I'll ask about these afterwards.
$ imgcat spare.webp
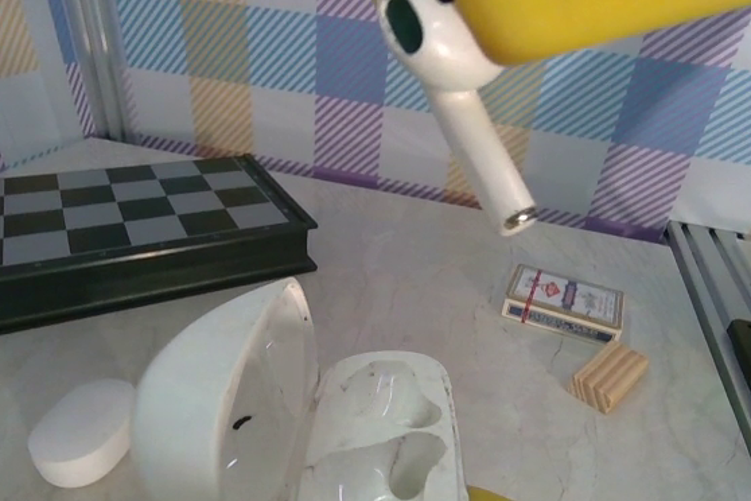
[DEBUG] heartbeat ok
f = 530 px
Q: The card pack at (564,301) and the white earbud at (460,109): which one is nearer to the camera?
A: the white earbud
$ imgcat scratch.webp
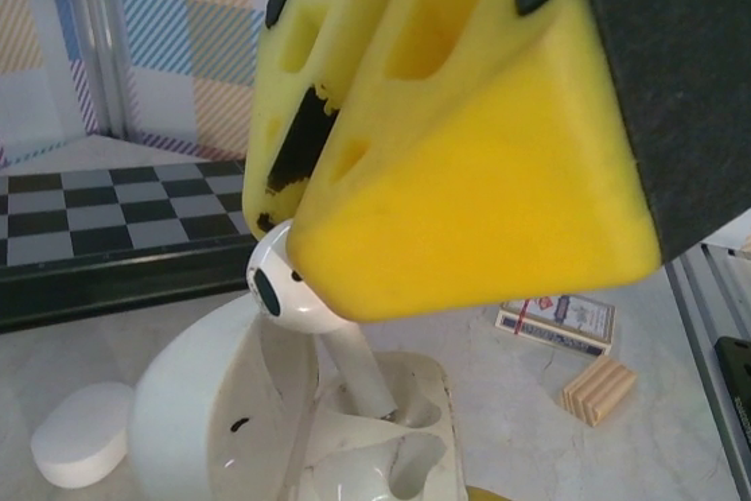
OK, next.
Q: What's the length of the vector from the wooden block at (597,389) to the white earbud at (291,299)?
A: about 338 millimeters
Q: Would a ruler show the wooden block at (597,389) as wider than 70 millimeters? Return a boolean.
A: false
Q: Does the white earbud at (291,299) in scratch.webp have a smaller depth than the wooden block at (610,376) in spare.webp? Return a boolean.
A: true
